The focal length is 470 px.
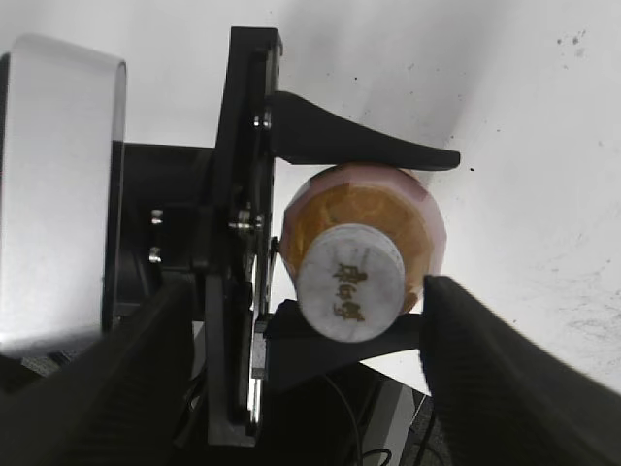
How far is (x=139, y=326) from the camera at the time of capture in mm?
92

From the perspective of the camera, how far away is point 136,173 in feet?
0.522

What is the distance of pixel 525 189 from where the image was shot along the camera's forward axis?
322 millimetres

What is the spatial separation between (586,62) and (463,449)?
0.291 metres

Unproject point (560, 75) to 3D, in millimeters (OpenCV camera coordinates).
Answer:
(158, -89, 307)

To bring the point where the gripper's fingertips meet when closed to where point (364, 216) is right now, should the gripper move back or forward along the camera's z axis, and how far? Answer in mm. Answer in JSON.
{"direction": "forward", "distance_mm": 39}

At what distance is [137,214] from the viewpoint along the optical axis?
0.152 m

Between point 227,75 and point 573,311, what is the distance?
0.285 m

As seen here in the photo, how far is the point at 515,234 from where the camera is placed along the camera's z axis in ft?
1.076

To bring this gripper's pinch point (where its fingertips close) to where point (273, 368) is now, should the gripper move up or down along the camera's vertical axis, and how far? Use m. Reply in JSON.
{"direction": "down", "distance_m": 0.028}

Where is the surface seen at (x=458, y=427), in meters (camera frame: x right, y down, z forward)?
(0.029, 0.042, 0.095)

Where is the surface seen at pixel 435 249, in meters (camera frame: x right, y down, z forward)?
(0.043, 0.012, 0.168)

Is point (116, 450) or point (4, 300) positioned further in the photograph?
point (4, 300)

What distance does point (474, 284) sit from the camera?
1.111 ft

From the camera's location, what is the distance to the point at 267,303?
19.1cm

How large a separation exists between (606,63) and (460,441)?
29.4 centimetres

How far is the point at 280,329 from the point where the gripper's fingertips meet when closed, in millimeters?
54

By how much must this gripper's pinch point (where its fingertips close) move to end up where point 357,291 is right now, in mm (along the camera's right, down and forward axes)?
(13, -6, 1)

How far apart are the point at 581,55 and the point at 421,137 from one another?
0.109 m

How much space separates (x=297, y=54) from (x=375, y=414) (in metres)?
0.664

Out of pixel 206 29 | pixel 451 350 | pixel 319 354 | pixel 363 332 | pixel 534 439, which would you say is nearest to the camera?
pixel 534 439

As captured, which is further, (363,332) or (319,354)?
(319,354)

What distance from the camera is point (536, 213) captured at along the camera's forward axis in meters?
0.323

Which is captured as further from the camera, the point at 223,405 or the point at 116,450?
the point at 223,405

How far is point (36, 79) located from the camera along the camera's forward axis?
0.102m

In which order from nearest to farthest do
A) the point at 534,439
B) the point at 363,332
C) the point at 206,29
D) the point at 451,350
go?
the point at 534,439 → the point at 451,350 → the point at 363,332 → the point at 206,29
